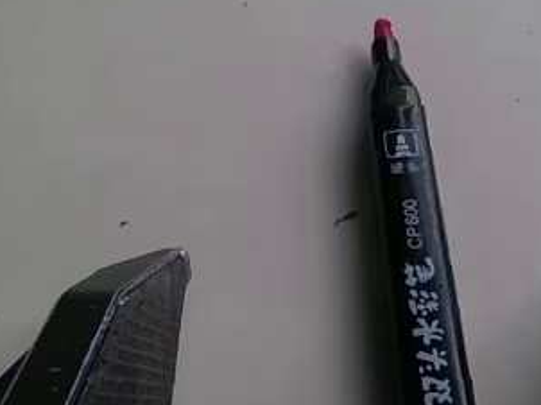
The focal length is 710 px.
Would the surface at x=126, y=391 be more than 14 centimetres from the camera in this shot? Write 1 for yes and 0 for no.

0

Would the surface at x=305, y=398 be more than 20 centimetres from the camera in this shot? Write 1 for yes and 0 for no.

0

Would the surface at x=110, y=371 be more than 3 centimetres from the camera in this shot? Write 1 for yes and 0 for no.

1

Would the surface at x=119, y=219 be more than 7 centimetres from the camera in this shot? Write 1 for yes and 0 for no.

1

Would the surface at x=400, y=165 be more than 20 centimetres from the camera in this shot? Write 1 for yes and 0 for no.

0

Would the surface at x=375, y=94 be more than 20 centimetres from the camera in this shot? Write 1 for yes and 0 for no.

0

